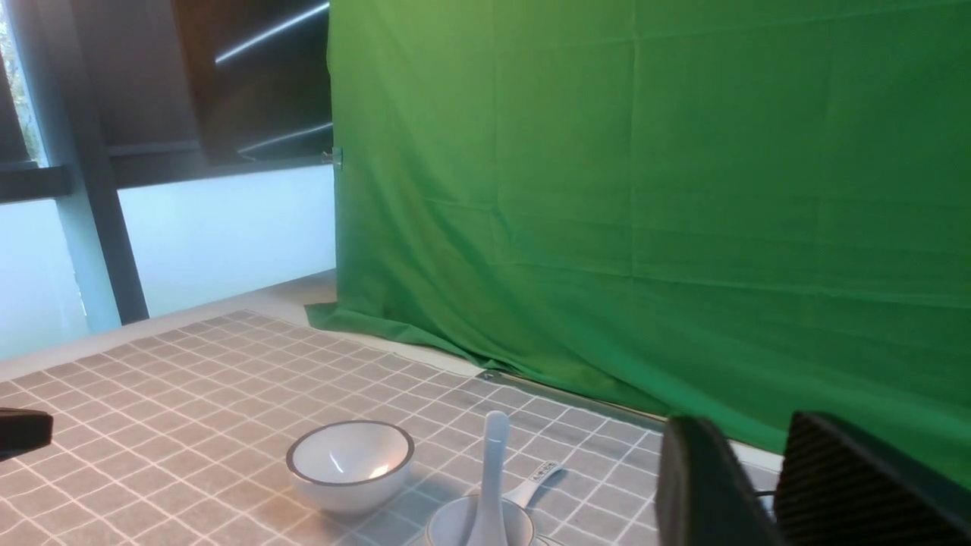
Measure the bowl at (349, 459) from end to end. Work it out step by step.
Real size ~ 10.5 cm
Edge pixels: (288, 467), (410, 467)
Size in the image = 410 - 288 = 122 px
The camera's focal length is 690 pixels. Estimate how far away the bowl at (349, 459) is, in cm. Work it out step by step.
Distance from the camera = focal length * real size / size in the image = 690 * 10.5 / 122 = 59.4 cm
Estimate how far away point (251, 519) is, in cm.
61.7
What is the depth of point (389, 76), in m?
0.98
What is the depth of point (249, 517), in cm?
62.0
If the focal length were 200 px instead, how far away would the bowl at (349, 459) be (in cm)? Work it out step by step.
Distance from the camera = focal length * real size / size in the image = 200 * 10.5 / 122 = 17.2 cm
